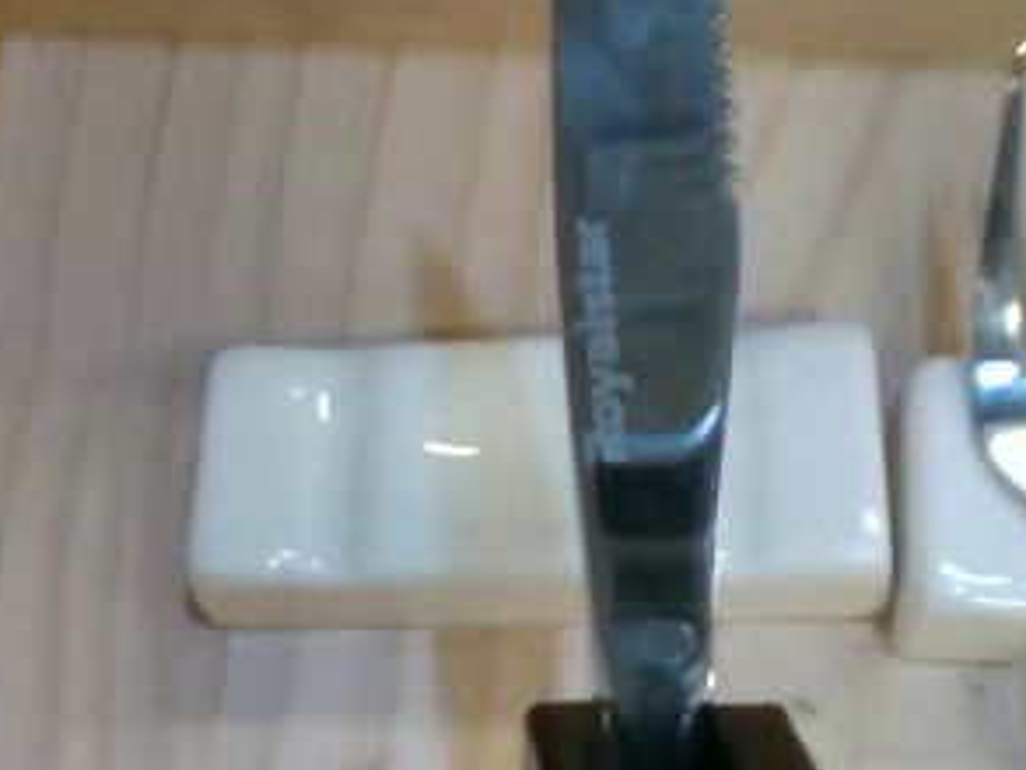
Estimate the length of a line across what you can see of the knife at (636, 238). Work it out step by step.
True size: about 1.3 cm
Edge pixels: (558, 238), (737, 238)
Size in the image = 737 - 558 = 179 px
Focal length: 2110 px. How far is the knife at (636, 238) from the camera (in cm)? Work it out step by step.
Distance = focal length * true size / size in the image = 2110 * 1.3 / 179 = 15.3 cm
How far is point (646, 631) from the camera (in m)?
0.176
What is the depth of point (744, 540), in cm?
30.8
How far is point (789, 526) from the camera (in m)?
0.308
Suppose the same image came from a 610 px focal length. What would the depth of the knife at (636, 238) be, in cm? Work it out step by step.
Distance = focal length * true size / size in the image = 610 * 1.3 / 179 = 4.4 cm
